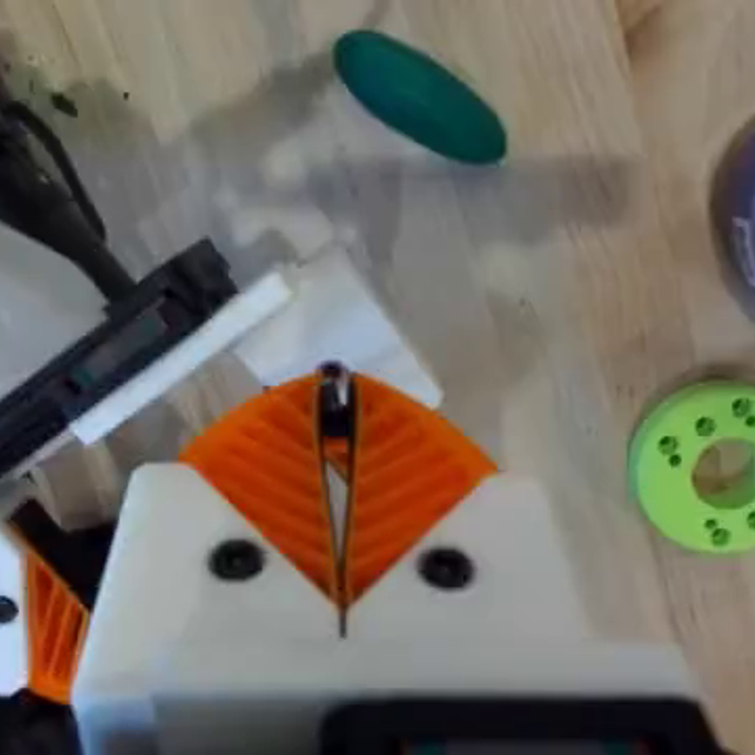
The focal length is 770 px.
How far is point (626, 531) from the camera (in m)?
0.410
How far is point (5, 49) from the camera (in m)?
0.374
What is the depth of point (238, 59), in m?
0.367
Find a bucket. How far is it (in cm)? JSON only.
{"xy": [751, 210], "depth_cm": 31.8}
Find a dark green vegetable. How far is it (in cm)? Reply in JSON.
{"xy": [418, 95], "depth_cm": 33.6}
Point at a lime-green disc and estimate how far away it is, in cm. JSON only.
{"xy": [724, 462], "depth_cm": 39.4}
